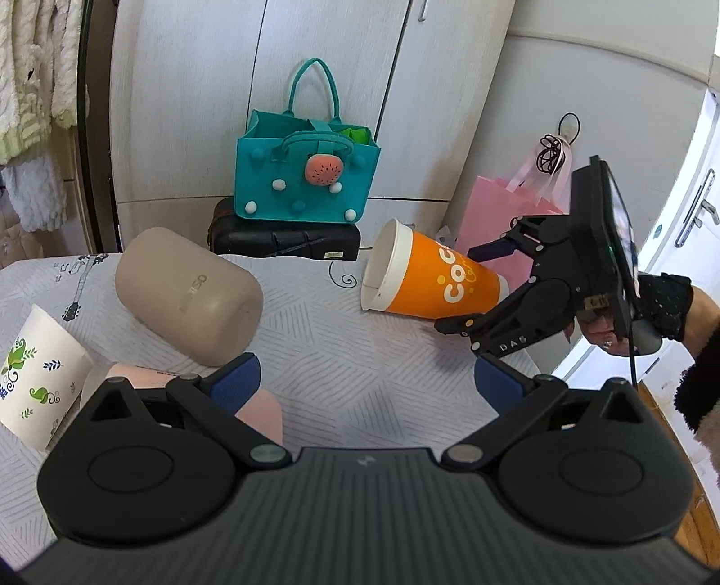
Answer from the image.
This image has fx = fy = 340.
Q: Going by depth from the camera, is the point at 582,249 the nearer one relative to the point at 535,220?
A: yes
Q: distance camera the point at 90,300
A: It's 0.230 m away.
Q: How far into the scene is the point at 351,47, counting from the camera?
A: It's about 0.671 m away.
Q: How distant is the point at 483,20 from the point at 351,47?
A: approx 0.420 m
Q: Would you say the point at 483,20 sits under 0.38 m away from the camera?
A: no
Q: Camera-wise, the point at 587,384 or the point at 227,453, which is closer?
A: The point at 227,453 is closer.
